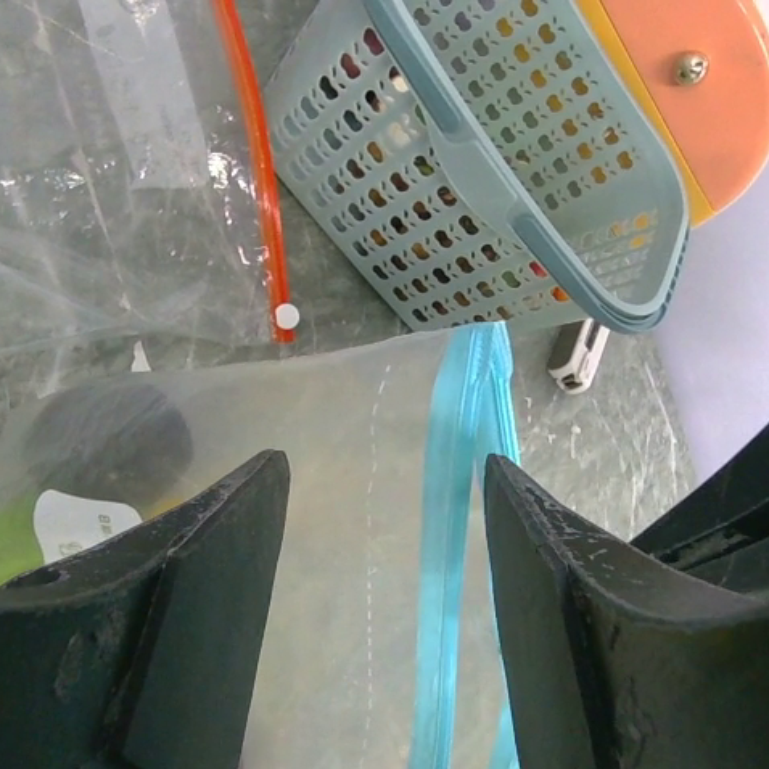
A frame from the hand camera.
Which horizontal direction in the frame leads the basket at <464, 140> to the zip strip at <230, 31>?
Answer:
left
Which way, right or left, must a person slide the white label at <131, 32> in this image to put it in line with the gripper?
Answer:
right
